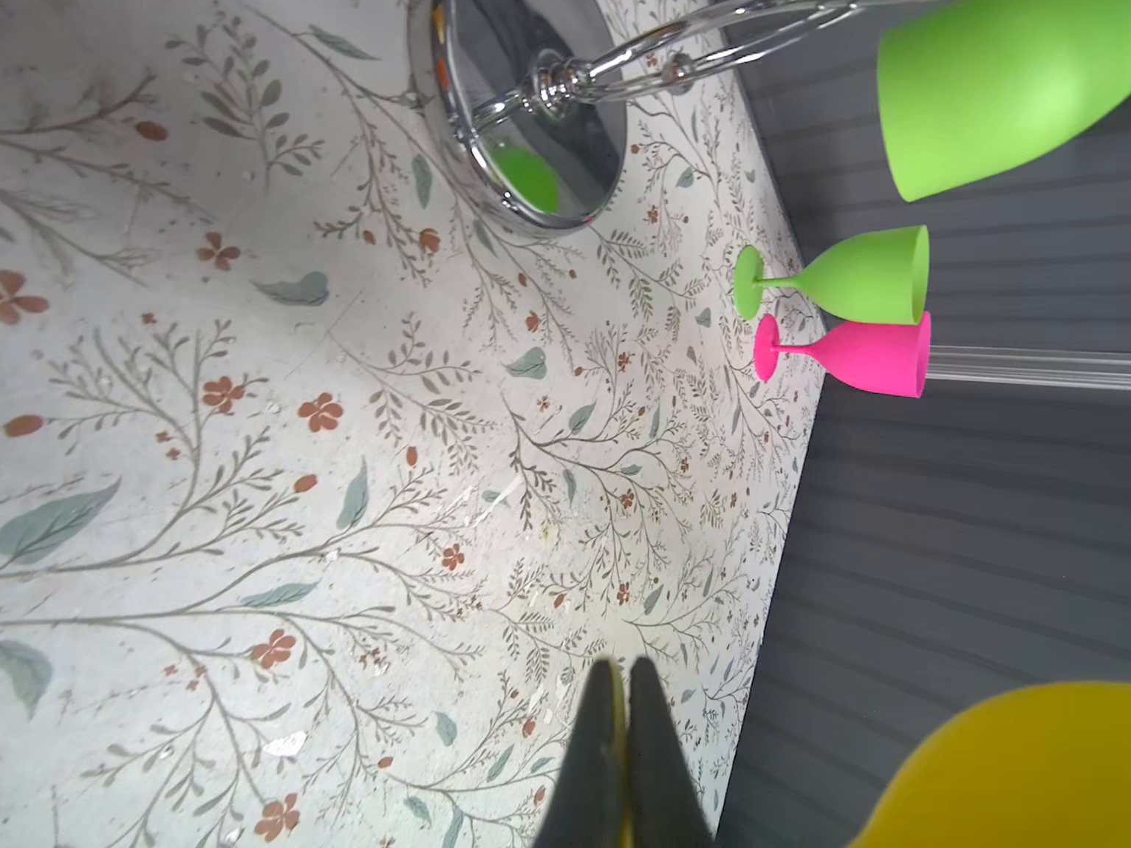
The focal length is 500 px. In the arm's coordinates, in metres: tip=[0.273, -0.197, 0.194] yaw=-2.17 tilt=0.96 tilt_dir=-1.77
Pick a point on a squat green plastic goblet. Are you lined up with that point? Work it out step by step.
Squat green plastic goblet: pixel (868, 277)
Spot straight below the gripper: (258, 500)
Gap right in the picture ~ 0.425 m
Gap up in the picture ~ 0.107 m
Picture right, in the arm's axes = (cos(yaw), sin(yaw)) = (cos(-2.17), sin(-2.17)) = (-0.564, -0.826)
Picture up, in the arm's axes = (-sin(yaw), cos(yaw)) = (0.826, -0.564)
Move = gap right * picture right + gap up * picture up = 0.425 * (-0.564, -0.826) + 0.107 * (0.826, -0.564) = (-0.151, -0.411) m
Goal = tip + move = (0.273, -0.197) + (-0.151, -0.411) = (0.122, -0.608) m
Distance to move = sqrt((-0.151)**2 + (-0.411)**2) = 0.438 m
Lined up (within 0.02 m)? 0.438 >= 0.02, so no
